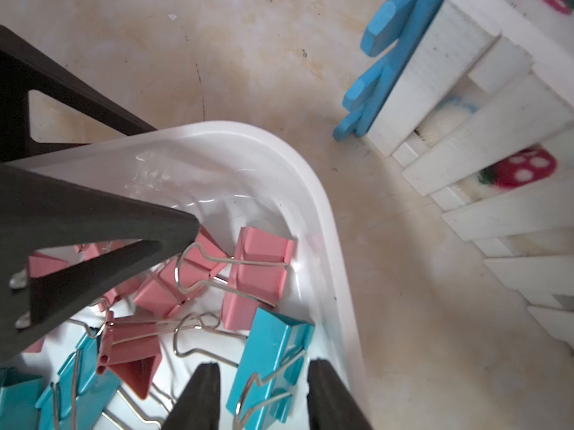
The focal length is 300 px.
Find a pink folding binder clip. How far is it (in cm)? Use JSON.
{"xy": [129, 355], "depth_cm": 14.1}
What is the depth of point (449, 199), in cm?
16.5
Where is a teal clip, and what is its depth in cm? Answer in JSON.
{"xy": [279, 338], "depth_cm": 14.6}
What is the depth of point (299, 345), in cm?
15.6
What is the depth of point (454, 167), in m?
0.140
